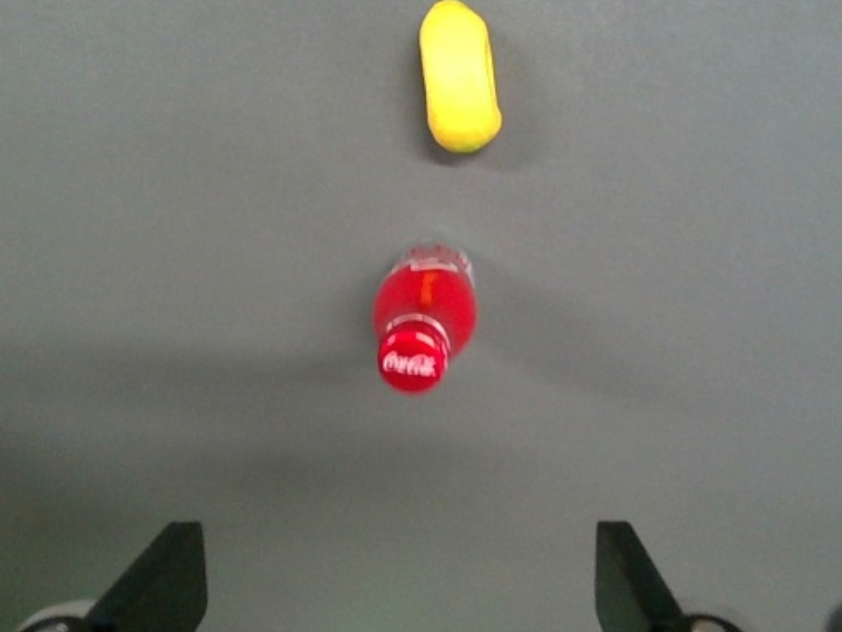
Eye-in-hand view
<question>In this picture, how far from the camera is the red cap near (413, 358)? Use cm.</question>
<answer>25.5 centimetres</answer>
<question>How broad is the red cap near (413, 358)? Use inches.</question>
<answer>1.0 inches</answer>
